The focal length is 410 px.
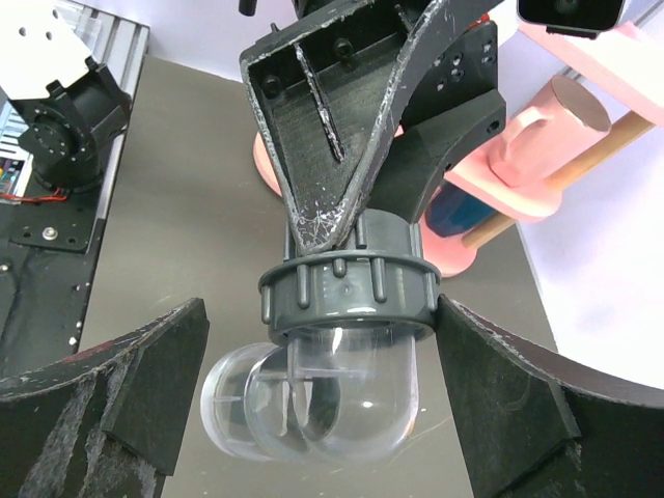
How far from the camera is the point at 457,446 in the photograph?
1.715 feet

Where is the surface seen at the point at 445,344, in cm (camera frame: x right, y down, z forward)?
(3.8, 3.1, 13.7)

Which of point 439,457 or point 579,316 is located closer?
point 439,457

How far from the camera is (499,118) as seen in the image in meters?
0.20

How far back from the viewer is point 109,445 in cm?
8.1

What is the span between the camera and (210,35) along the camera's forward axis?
0.66 m

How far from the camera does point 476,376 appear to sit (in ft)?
0.36

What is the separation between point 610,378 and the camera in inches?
3.23

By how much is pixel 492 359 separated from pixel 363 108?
9.5 centimetres

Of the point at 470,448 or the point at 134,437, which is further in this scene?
the point at 470,448

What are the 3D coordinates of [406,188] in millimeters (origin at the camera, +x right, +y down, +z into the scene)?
(35, -30, 193)

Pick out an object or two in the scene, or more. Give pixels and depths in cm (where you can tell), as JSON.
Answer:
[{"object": "dark grey ribbed nut", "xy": [342, 301], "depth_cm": 12.6}, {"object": "clear plastic elbow", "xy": [342, 394]}]

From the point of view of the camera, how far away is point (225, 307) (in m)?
0.48

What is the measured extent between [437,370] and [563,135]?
33.6cm

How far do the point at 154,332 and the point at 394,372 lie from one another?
0.247 feet

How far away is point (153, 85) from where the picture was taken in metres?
0.59

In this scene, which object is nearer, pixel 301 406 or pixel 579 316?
pixel 301 406

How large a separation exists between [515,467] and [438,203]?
55.9 centimetres
